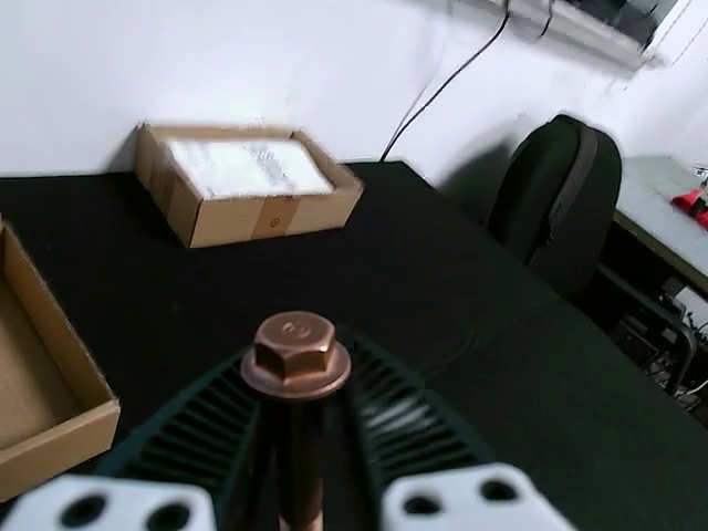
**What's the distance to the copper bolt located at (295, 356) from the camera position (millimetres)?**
The copper bolt located at (295, 356) sits about 99 millimetres away.

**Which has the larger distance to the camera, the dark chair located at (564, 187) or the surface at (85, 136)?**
The dark chair located at (564, 187) is further.

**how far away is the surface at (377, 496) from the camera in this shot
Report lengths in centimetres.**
Approximately 7.3 centimetres.

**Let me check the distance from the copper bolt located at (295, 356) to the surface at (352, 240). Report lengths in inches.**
16.7 inches

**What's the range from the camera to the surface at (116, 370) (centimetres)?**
Roughly 30.5 centimetres from the viewpoint.

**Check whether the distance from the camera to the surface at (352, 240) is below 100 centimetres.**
yes

